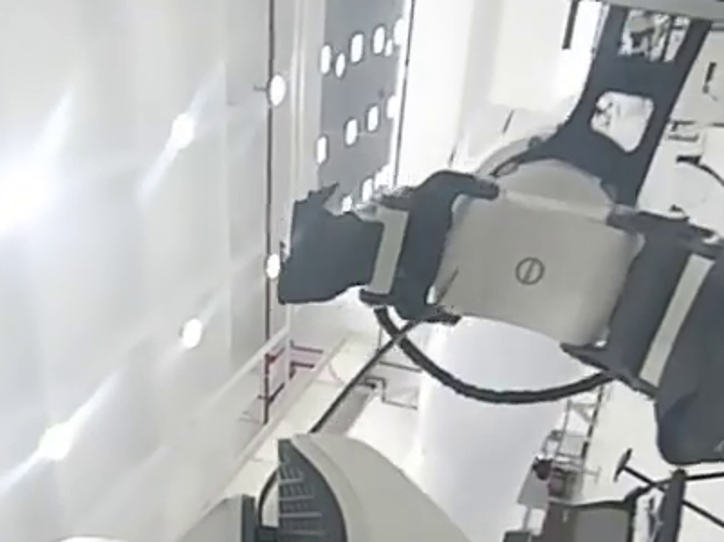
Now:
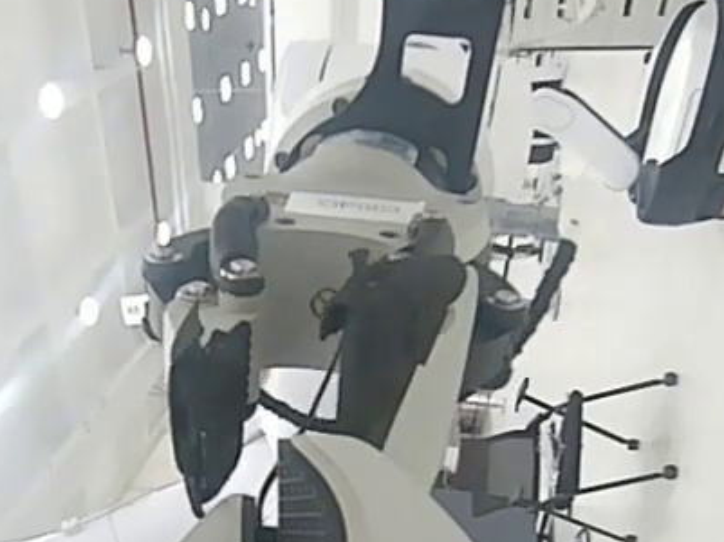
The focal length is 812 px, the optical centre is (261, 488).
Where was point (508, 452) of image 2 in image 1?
[599, 522]
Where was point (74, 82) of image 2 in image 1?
[206, 115]
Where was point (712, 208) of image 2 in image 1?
out of view
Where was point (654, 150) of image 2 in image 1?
out of view
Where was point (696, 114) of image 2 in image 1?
out of view
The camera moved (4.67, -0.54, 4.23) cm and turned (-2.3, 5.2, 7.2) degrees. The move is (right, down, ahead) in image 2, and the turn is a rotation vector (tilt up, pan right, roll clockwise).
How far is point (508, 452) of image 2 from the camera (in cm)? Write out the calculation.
In image 1: (599, 522)
Lens distortion: small
Without the rotation = (599, 522) rotated by (2.3, -5.2, -7.2) degrees = (515, 452)
Parallax in x = 515 - 508 = 7 px, too small to triangulate
Depth by eye ≈ 399.1 cm
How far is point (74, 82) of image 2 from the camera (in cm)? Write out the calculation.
In image 1: (206, 115)
Lens distortion: small
Without the rotation = (206, 115) rotated by (2.3, -5.2, -7.2) degrees = (79, 85)
Parallax in x = 79 - 74 = 5 px, too small to triangulate
Depth by eye ≈ 560.4 cm
